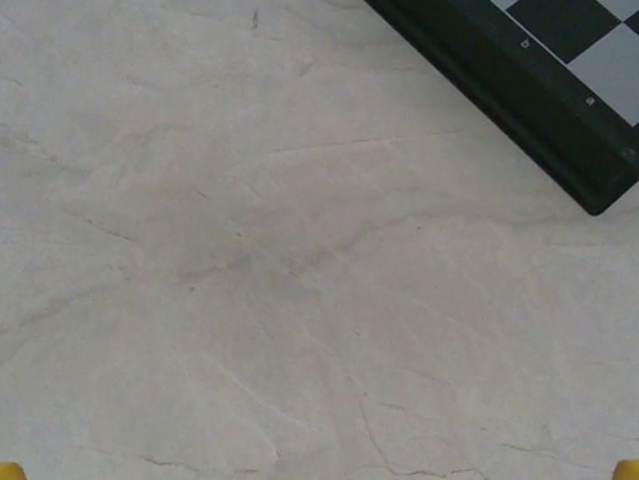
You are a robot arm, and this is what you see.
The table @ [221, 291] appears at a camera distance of 0.259 metres.
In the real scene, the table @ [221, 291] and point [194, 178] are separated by 0.059 metres, point to point.
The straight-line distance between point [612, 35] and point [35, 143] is 0.281 metres.
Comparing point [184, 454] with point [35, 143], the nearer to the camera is point [184, 454].
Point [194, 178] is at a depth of 0.281 metres.
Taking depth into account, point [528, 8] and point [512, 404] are 0.184 metres apart.
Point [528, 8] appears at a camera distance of 0.277 metres.
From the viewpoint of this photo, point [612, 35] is 0.272 metres away.
